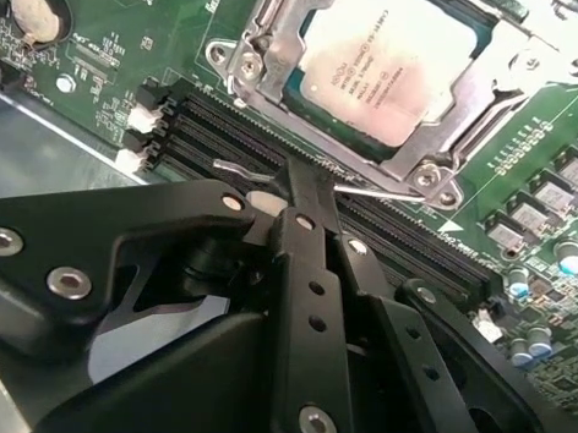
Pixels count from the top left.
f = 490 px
the cpu at (385, 56)/the point at (87, 308) closer to camera:
The point at (87, 308).
camera range to the point at (470, 360):
4.2 in.
the round coin battery at (41, 10) z-depth:
6.6 in.
farther one between the point at (135, 389) and the point at (107, 64):
The point at (107, 64).
the point at (288, 163) range from camera:
6.1 in.
camera range to the point at (397, 392):
3.3 in.
the point at (568, 252) depth (from camera):
6.6 in.
range the cpu at (385, 56) to the round coin battery at (41, 10):
4.9 in.
